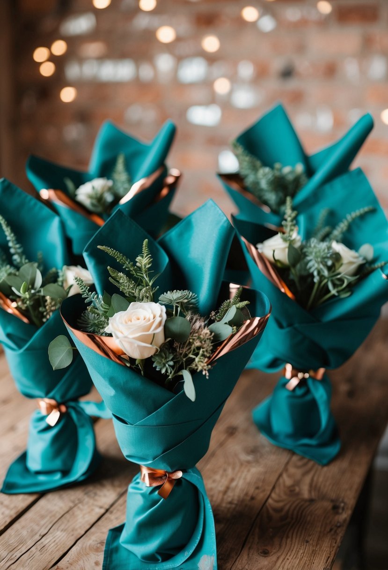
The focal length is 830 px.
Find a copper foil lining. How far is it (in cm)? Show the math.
Position in the image: (130, 195)
Edge pixels: (42, 199), (177, 181)
Apparent size = sqrt((177 - 42)^2 + (199 - 181)^2) = 136 px
True size ≈ 20.0 cm
Distance = focal length * true size / apparent size = 830 * 20.0 / 136 = 122.1 cm
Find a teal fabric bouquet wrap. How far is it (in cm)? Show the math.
Position in the image: (160, 408)
Edge pixels: (160, 568), (174, 226)
Apparent size = sqrt((174 - 160)^2 + (568 - 226)^2) = 342 px
True size ≈ 39.8 cm
Distance = focal length * true size / apparent size = 830 * 39.8 / 342 = 96.6 cm
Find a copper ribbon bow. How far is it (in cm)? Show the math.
Position in the image: (160, 479)
Edge pixels: (140, 474), (174, 483)
Apparent size = sqrt((174 - 140)^2 + (483 - 474)^2) = 35 px
True size ≈ 4.1 cm
Distance = focal length * true size / apparent size = 830 * 4.1 / 35 = 97.2 cm
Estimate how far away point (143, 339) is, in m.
0.880
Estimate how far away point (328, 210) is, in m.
1.233
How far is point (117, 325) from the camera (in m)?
0.881
